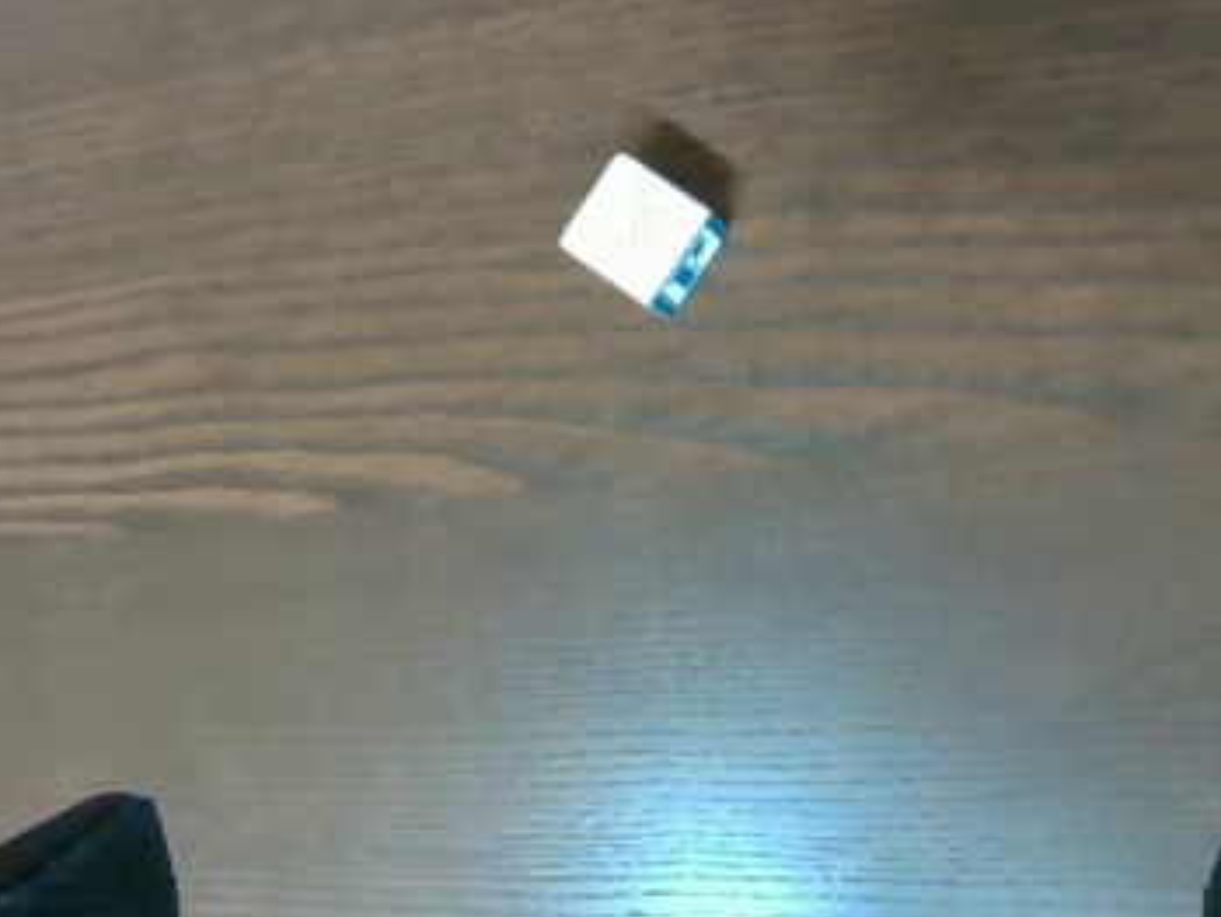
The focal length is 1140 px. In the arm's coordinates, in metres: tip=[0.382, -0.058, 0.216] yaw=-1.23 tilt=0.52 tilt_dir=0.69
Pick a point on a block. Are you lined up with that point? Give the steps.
Block: pixel (643, 235)
Where the gripper would land: (829, 606)
Error right in the image ~ -0.047 m
Error up in the image ~ 0.098 m
Image right, in the arm's axes = (cos(yaw), sin(yaw)) = (cos(-1.23), sin(-1.23)) = (0.334, -0.942)
Image up, in the arm's axes = (-sin(yaw), cos(yaw)) = (0.942, 0.334)
Move = error right * image right + error up * image up = -0.047 * (0.334, -0.942) + 0.098 * (0.942, 0.334) = (0.077, 0.077) m
New position = tip + move = (0.382, -0.058) + (0.077, 0.077) = (0.459, 0.019) m
Length of the move = sqrt(0.077**2 + 0.077**2) = 0.109 m
Lined up (within 0.02 m)? 0.109 >= 0.02, so no
